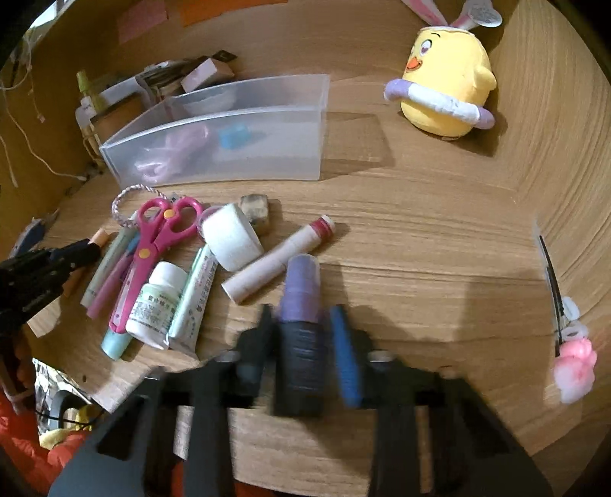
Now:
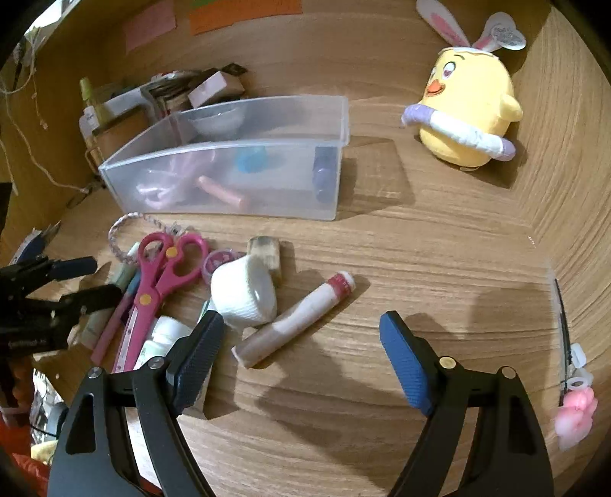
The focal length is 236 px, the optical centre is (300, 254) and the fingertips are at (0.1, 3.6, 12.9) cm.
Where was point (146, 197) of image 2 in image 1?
[143, 172]
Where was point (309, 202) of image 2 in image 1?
[295, 165]
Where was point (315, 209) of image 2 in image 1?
[300, 171]
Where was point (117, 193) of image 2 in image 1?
[117, 171]
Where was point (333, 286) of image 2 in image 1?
[315, 228]
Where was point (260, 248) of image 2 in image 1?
[250, 203]
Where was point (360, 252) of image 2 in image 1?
[343, 205]
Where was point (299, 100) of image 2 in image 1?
[286, 80]
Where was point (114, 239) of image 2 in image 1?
[117, 208]
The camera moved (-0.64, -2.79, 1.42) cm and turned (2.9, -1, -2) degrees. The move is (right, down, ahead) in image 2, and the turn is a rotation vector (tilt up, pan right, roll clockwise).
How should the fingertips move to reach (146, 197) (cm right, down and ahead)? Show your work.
Same point in image 1: (143, 172)
Lens distortion: too large to triangulate
Depth ≈ 21.1 cm
Right of the camera ≈ -16.8 cm
Down from the camera ≈ -6.2 cm
Offset = (right, down, depth) - fingertips = (-16.8, -6.2, 21.1) - (0.1, 3.6, 12.9) = (-16.9, -9.8, 8.2) cm
Between the fingers? no
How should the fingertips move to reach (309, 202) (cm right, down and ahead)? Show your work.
Same point in image 1: (295, 165)
Lens distortion: too large to triangulate
Depth ≈ 18.8 cm
Right of the camera = (x - centre x) × depth / focal length = (309 - 300) × 18.8 / 236 = 0.7 cm
Down from the camera = (y - centre y) × depth / focal length = (202 - 254) × 18.8 / 236 = -4.1 cm
Offset = (right, down, depth) - fingertips = (0.7, -4.1, 18.8) - (0.1, 3.6, 12.9) = (0.6, -7.7, 5.9) cm
Between the fingers? no
